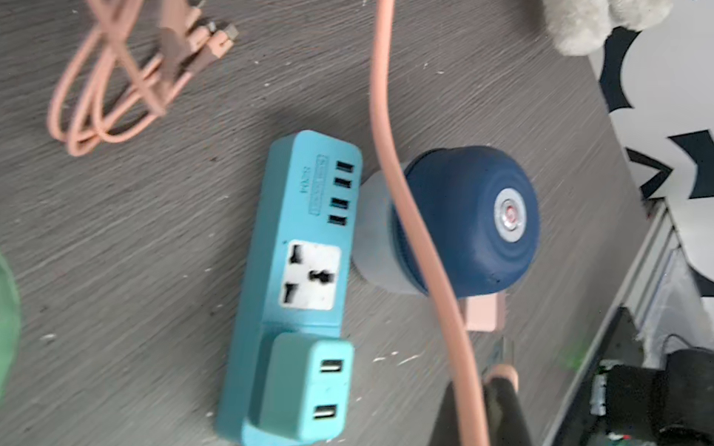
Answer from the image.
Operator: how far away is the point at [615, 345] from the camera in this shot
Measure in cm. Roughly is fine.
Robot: 54 cm.
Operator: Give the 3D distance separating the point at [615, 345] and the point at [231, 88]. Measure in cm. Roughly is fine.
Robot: 47 cm.
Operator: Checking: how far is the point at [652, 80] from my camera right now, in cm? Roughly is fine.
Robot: 60 cm.
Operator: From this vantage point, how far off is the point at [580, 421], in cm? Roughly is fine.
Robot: 49 cm.
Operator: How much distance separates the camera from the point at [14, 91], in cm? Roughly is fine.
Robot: 26 cm.
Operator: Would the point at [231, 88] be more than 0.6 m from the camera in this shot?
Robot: No.
